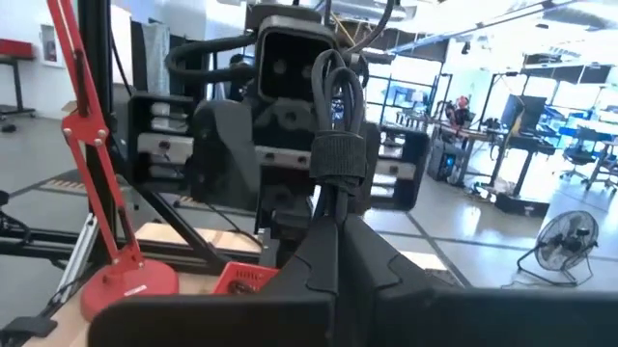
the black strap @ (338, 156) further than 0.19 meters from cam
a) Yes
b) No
b) No
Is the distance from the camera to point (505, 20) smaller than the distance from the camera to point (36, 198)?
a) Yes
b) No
b) No
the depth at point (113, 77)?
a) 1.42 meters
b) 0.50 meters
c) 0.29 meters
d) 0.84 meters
b) 0.50 meters
